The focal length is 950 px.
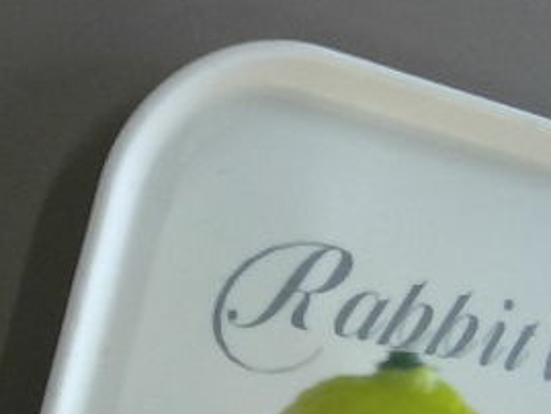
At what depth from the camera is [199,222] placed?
0.186 m

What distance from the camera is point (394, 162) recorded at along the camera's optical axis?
0.199 meters

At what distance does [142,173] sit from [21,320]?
3.5 cm

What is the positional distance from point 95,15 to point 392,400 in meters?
0.098

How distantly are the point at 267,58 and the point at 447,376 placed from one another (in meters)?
0.078

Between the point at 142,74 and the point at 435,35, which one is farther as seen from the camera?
the point at 435,35

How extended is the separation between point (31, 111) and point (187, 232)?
3.7 centimetres

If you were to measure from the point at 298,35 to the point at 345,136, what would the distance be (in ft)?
0.074

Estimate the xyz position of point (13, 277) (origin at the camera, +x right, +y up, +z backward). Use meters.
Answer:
(-0.048, -0.013, -0.177)

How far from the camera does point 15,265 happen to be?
17.7cm

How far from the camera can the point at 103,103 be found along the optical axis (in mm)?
181

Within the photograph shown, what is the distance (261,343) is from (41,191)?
5.2 cm

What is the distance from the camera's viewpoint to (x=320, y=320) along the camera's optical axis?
194mm

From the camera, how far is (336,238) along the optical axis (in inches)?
7.69

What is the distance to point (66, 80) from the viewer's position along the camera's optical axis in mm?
179

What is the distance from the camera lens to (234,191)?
0.188 m

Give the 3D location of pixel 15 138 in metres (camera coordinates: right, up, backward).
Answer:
(-0.048, 0.013, -0.176)

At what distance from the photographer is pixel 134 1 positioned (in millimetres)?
182

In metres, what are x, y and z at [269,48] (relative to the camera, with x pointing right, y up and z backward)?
(-0.001, 0.032, -0.190)
